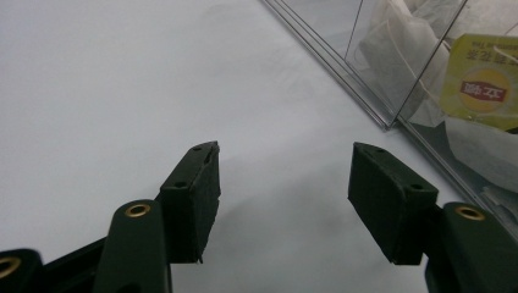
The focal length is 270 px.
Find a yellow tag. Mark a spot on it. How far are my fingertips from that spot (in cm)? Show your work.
Where the fingertips would meet: pixel (281, 164), depth ≈ 11.4 cm
Yellow tag: pixel (479, 95), depth ≈ 9.8 cm
Ahead = object depth − fingertip depth = 9.8 − 11.4 = -1.6 cm
Right of the fingertips ≈ 7.2 cm
Down from the fingertips ≈ -2.6 cm
Distance = √(ahead² + right² + down²) = √((-1.6)² + 7.2² + (-2.6)²) = 7.8 cm
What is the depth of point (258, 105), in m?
0.155
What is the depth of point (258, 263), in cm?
10.5
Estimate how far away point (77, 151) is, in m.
0.136
